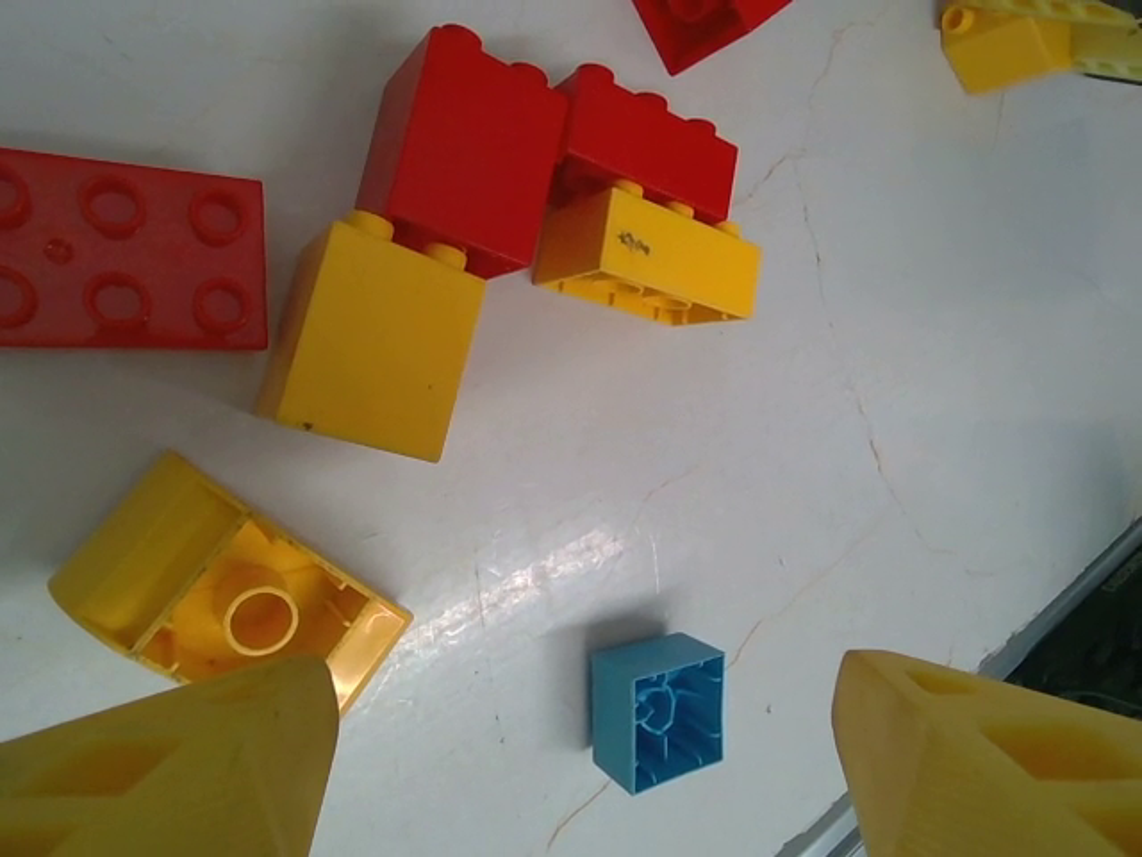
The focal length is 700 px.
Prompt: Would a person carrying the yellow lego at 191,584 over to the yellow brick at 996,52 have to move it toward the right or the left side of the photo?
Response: right

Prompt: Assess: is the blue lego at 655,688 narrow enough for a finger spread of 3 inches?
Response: yes

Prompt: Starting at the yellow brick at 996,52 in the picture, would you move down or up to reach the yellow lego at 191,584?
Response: down

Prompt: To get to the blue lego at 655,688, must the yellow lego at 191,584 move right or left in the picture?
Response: right

